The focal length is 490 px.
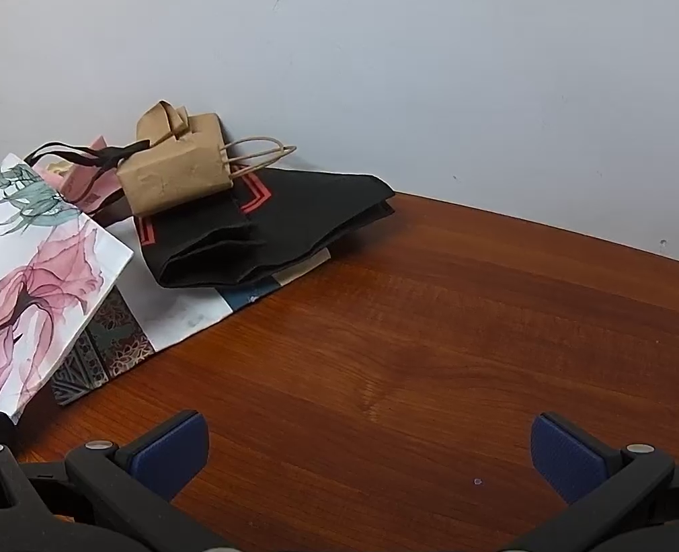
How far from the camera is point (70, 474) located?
0.257ft

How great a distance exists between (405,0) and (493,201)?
0.272 m

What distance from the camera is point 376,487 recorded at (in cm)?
35.3

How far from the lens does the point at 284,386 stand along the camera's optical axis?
432 mm

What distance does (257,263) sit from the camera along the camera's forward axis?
1.640 feet

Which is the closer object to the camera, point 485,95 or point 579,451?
point 579,451

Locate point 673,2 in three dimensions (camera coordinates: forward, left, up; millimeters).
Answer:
(366, -335, 287)

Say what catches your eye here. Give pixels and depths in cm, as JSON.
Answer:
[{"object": "small brown kraft bag", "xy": [177, 167], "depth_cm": 52.8}, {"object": "white floral paper bag", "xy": [7, 302], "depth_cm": 40.0}, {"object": "black bag", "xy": [277, 227], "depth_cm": 54.8}, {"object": "brown wooden table", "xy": [452, 329], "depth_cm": 47.1}]

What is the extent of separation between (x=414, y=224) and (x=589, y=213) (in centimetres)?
22.0

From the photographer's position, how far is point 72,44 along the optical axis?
71.6 centimetres

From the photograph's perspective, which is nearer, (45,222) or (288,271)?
(45,222)

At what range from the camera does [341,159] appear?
0.662 m

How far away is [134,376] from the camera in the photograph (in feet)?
1.468

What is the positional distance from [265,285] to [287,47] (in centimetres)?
30.8

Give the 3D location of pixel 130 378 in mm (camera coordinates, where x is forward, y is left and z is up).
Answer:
(446, 204, -98)

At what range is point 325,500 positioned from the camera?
1.139 feet

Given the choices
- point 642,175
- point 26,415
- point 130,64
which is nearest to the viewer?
point 26,415

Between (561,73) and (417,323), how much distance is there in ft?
1.033
